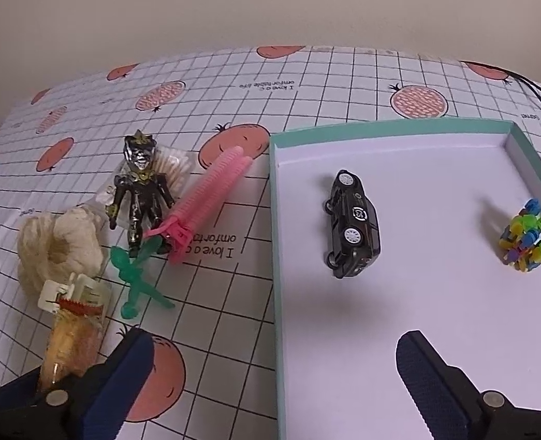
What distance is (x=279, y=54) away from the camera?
0.394 m

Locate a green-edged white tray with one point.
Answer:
(279, 238)

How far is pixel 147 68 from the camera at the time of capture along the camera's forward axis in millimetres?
460

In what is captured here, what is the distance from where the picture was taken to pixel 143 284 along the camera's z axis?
0.208 metres

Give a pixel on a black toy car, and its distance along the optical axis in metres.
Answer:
[351, 223], 0.186 metres

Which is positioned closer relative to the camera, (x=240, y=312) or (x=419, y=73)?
(x=240, y=312)

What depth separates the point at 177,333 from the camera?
0.201 m

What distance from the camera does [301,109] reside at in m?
0.315

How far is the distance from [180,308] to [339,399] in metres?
0.123

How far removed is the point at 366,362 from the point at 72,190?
34.4cm

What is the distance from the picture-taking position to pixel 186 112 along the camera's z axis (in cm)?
35.2

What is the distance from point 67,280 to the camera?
8.67 inches

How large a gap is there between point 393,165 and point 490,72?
0.257m

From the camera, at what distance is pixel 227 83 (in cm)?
37.2

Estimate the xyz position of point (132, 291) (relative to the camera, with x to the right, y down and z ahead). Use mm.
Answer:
(-97, 49, 206)

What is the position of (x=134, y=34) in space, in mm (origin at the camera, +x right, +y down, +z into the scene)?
(-247, -344, 475)

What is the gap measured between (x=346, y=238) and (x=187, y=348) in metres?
0.124

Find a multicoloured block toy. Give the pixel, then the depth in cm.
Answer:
(530, 235), 14.8 cm

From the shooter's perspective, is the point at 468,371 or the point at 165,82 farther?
the point at 165,82
